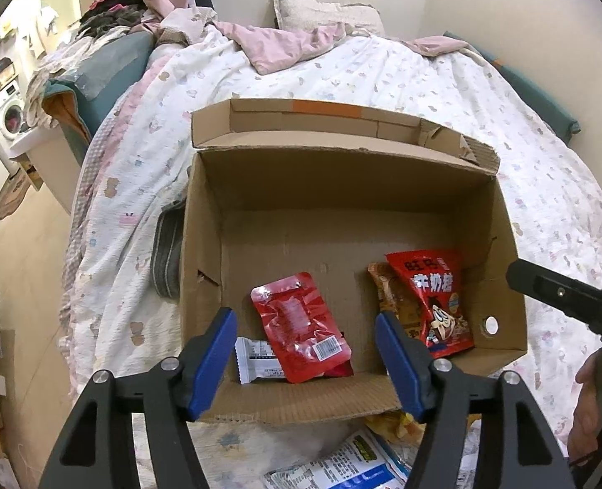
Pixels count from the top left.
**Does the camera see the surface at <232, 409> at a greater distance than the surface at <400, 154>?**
no

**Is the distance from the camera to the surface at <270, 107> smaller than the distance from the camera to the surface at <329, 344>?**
no

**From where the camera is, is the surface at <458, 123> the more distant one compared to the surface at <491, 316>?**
yes

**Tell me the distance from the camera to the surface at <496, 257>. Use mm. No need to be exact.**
205 mm

